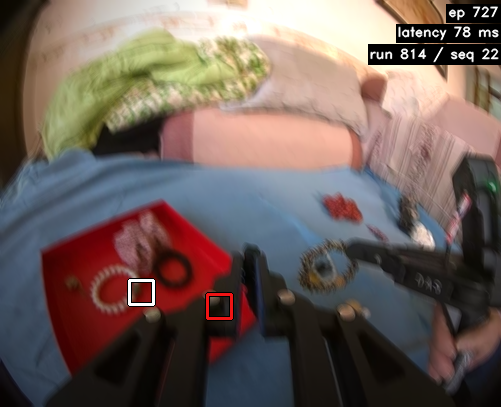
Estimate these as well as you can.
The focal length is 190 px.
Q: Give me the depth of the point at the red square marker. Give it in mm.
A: approx. 76 mm
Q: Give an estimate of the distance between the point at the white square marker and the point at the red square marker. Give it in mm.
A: approx. 174 mm
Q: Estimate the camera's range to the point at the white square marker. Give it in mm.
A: approx. 192 mm
